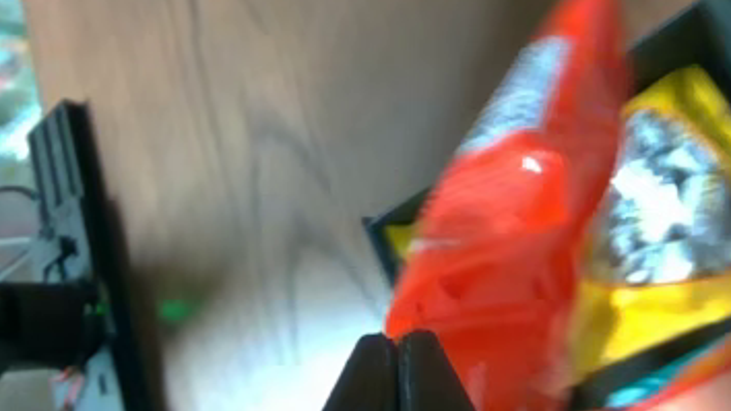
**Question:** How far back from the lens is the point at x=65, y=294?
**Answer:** Estimated at 19.8 in.

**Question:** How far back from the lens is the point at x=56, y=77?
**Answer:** Estimated at 25.6 in.

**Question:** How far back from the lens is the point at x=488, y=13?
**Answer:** Estimated at 15.5 in.

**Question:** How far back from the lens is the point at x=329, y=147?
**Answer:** Estimated at 17.6 in.

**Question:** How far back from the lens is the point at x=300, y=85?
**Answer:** Estimated at 18.5 in.

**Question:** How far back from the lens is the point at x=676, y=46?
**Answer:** Estimated at 10.9 in.

